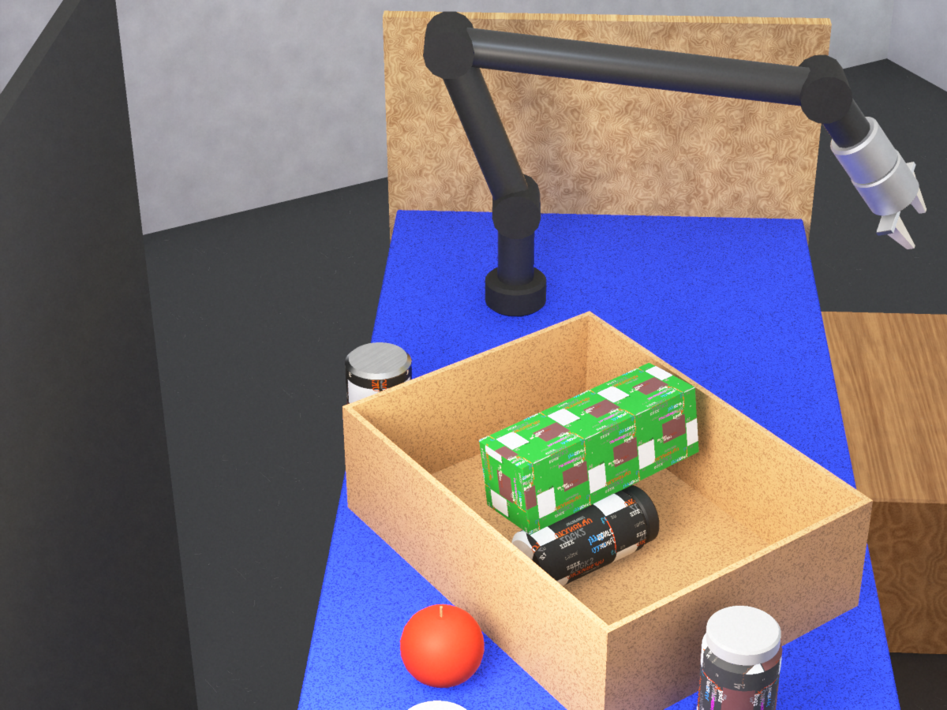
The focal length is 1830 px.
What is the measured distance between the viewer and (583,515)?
168.2cm

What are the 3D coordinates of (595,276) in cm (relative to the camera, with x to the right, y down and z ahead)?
(14.6, -9.4, 218.4)

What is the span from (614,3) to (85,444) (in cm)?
273.8

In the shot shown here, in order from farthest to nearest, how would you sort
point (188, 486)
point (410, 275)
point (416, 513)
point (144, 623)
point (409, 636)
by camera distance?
point (188, 486), point (144, 623), point (410, 275), point (416, 513), point (409, 636)

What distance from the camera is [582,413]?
66.76 inches

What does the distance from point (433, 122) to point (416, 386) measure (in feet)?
1.909

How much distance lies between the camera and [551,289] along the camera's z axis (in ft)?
7.084

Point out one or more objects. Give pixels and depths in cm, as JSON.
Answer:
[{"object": "jar", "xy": [740, 661], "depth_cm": 145.5}]

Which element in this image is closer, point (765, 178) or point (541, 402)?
point (541, 402)

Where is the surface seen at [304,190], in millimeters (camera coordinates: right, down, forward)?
(-408, -396, 4395)

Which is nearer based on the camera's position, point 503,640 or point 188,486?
point 503,640

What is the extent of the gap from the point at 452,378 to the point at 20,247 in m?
0.466

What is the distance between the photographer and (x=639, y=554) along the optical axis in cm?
173.1

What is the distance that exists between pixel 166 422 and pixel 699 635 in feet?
7.232

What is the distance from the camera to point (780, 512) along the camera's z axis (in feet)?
5.620

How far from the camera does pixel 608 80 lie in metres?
1.948

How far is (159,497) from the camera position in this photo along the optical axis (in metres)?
2.532

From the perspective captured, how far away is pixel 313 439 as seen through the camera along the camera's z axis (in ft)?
11.618
